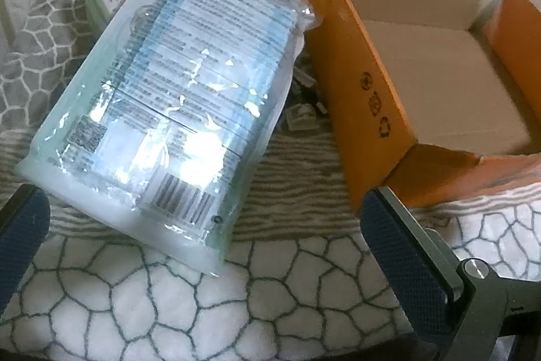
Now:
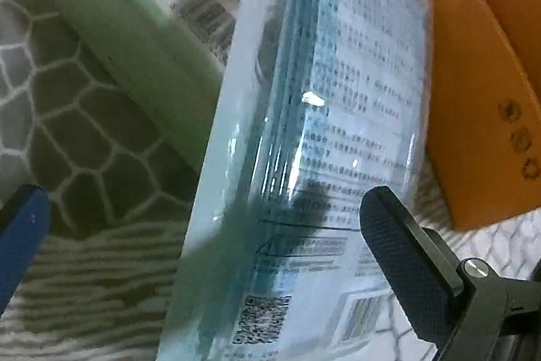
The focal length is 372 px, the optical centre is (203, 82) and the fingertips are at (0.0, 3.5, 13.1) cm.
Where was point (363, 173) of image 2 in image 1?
[175, 83]
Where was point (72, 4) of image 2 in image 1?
[91, 23]
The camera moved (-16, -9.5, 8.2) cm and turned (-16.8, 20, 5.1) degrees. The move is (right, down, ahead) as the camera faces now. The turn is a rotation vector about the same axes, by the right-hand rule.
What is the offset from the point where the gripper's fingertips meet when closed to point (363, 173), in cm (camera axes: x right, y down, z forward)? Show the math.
In image 1: (175, 83)
Lens distortion: large, but it has little effect on this depth
Without the rotation = (175, 83) rotated by (16.8, -20, -5.1) degrees = (24, -26)
Shift in x = 24 - 363 = -339 px
Pixels from centre = 24 - 203 = -179 px
Depth = (focal length · move right - pixels from centre · move ahead) / shift = (372 · (-16) - (-179) · 8.2) / (-339) = (-5952 - (-1467.8)) / (-339) = -4484.2 / (-339) = 13.2 cm
Right of the camera ≈ 6.2 cm
Down from the camera ≈ 3.5 cm
From the fingertips = (right, down, depth) - fingertips = (6.2, 3.5, 13.2) - (0.0, 3.5, 13.1) = (6.2, 0.0, 0.1) cm
Between the fingers? no
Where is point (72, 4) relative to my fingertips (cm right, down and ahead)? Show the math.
In image 1: (91, 23)
Lens distortion: small
Without the rotation = (91, 23) rotated by (16.8, -20, -5.1) degrees = (-112, -105)
Shift in x = -112 - 72 = -184 px
Pixels from centre = -112 - 203 = -315 px
Depth = (focal length · move right - pixels from centre · move ahead) / shift = (372 · (-16) - (-315) · 8.2) / (-184) = (-5952 - (-2583)) / (-184) = -3369 / (-184) = 18.3 cm
Right of the camera ≈ -6.8 cm
Down from the camera ≈ -4.1 cm
From the fingertips = (right, down, depth) - fingertips = (-6.8, -4.1, 18.3) - (0.0, 3.5, 13.1) = (-6.8, -7.6, 5.2) cm
Between the fingers? no
